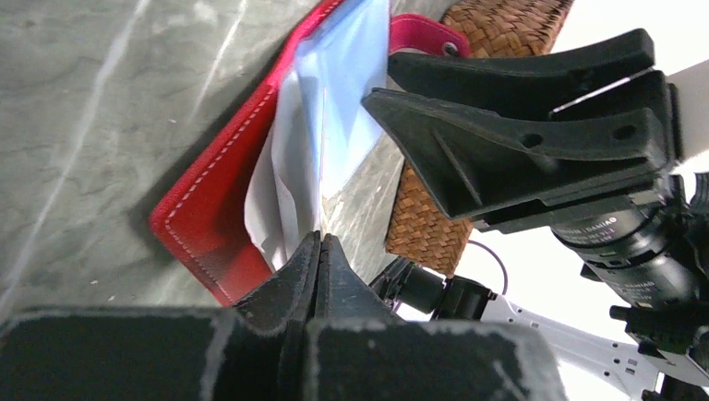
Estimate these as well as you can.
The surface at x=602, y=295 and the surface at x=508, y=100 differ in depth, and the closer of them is the surface at x=508, y=100.
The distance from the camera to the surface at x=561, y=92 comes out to 20 centimetres.
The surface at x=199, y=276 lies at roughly 14 centimetres from the camera.
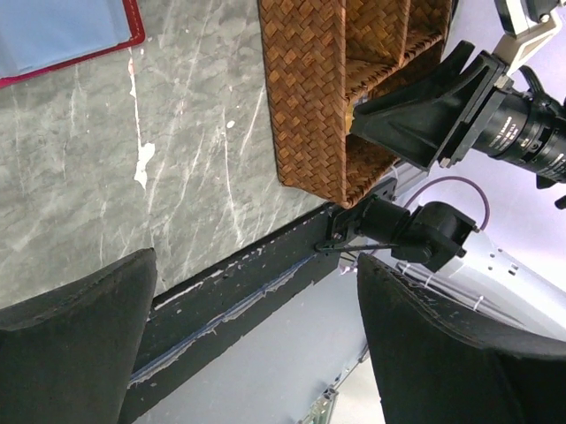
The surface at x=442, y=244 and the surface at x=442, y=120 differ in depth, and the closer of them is the surface at x=442, y=120.
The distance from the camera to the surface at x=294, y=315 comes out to 56 centimetres.
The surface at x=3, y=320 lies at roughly 8 centimetres from the camera.
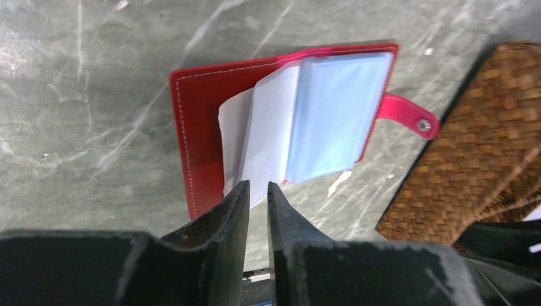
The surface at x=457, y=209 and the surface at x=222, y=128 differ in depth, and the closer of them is the surface at x=222, y=128.
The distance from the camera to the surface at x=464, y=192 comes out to 26 centimetres.
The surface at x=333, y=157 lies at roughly 22 centimetres from the camera.
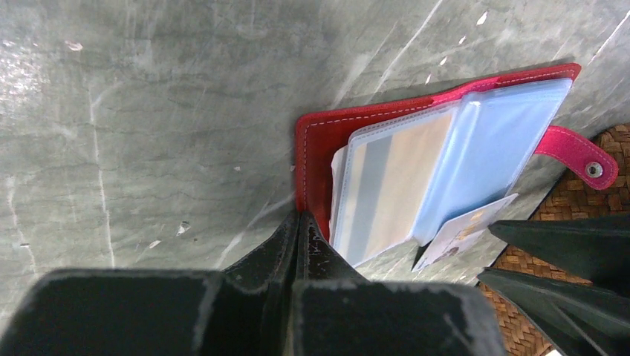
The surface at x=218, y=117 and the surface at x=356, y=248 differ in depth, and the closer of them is the surface at x=218, y=117.
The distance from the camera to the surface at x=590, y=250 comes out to 20 centimetres.
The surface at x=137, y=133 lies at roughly 10 centimetres from the camera.
